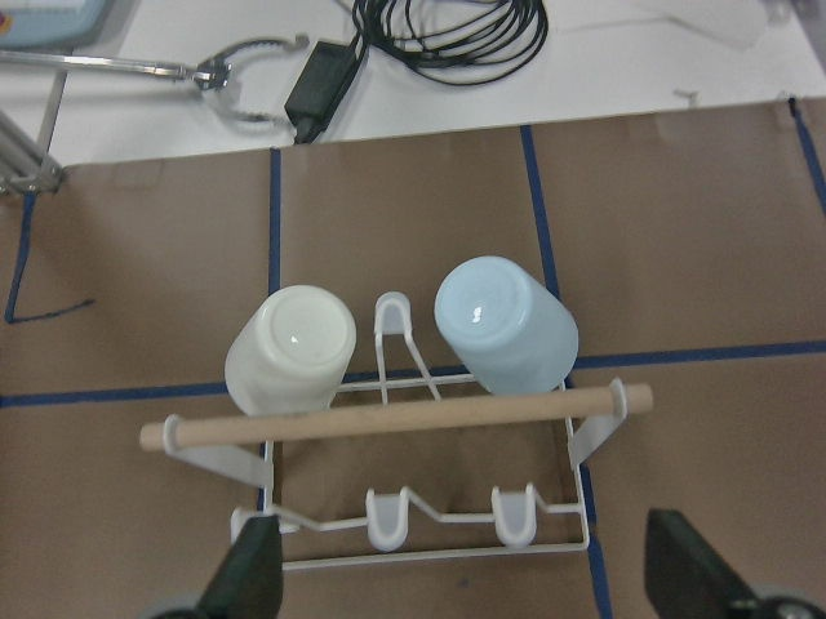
1. open gripper how much for the pale blue cup at pixel (x=509, y=329)? In cm, please.
6.6 cm
2. Please estimate the real-world length of the pale blue cup at pixel (x=509, y=329), taking its longest visible dimension. In cm, please.
9.7 cm
3. How far is the pale blue cup at pixel (x=509, y=329) away from the rack at pixel (x=204, y=444)? In cm, please.
17.3 cm
4. The rack at pixel (x=204, y=444) — depth? In cm, please.
29.8 cm
